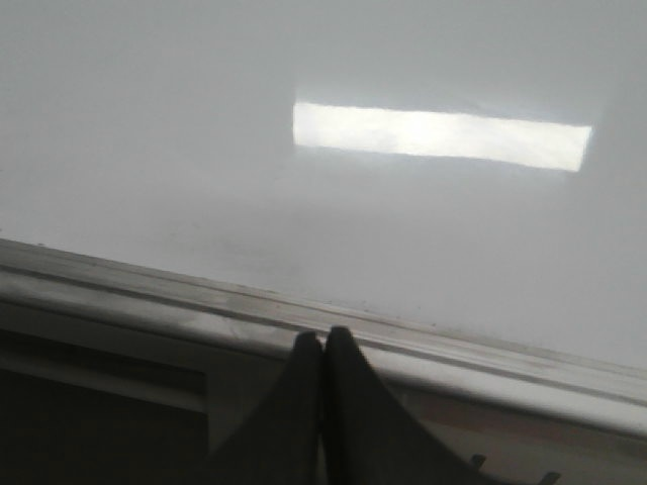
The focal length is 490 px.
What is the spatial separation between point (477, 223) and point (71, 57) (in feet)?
0.598

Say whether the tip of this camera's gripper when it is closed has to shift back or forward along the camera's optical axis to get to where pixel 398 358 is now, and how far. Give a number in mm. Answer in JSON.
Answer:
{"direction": "forward", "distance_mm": 35}

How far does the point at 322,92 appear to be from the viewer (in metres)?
0.208

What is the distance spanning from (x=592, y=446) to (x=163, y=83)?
20.4cm

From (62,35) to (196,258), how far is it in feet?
0.378

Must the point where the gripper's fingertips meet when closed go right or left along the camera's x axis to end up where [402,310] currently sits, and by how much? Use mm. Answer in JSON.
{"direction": "right", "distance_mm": 28}

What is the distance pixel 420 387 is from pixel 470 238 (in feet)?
0.225

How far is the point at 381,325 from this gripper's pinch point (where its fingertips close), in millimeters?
46

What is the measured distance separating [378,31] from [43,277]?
16.2 cm

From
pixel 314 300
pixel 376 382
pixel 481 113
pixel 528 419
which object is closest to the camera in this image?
pixel 376 382

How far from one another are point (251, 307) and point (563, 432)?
0.104 meters

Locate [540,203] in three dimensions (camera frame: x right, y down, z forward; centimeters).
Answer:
(8.4, -1.1, 19.8)

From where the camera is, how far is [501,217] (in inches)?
7.72

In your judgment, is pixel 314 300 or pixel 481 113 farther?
pixel 481 113

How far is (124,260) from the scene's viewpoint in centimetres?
18.9

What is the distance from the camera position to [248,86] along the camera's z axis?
209 mm

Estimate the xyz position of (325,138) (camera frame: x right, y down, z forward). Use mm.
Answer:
(-1, -38, 204)

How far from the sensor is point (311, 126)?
0.205 meters

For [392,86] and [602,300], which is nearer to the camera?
[602,300]

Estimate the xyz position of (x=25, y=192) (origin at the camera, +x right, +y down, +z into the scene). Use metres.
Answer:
(-0.118, -0.016, 0.196)

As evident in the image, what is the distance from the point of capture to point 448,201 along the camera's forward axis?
0.198 metres

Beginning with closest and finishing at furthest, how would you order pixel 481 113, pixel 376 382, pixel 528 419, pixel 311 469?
pixel 311 469 < pixel 376 382 < pixel 528 419 < pixel 481 113

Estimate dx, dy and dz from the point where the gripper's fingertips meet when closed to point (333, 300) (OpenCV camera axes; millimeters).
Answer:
(1, -6, 68)

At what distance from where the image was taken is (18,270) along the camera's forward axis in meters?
0.171

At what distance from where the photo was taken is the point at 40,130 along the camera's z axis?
0.666 feet

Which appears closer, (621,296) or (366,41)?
(621,296)

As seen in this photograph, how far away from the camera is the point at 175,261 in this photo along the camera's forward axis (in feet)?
0.624
